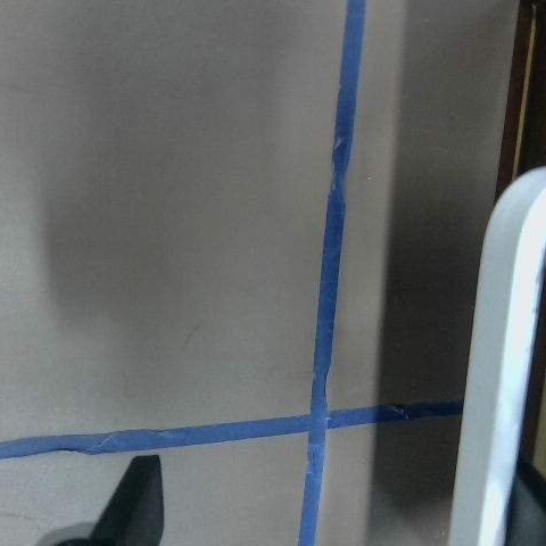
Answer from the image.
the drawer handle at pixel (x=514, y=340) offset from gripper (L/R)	5.7 cm right
